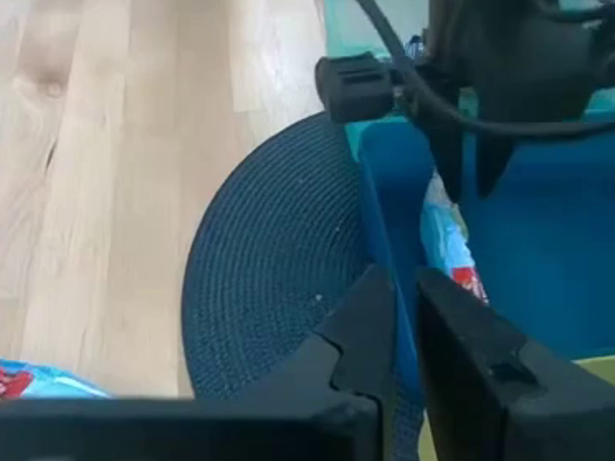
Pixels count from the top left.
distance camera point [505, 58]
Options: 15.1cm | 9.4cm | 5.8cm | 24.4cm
24.4cm
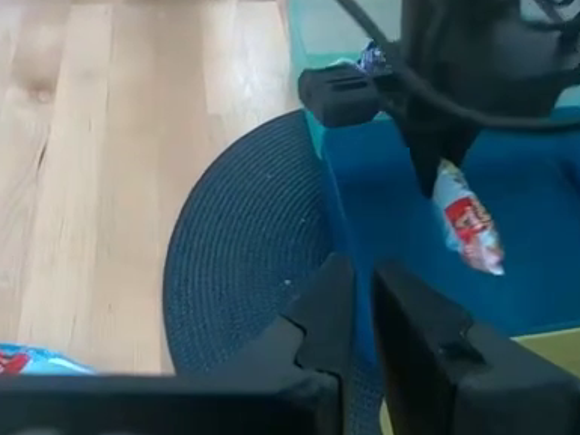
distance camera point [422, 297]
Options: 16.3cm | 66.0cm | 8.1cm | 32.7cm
8.1cm
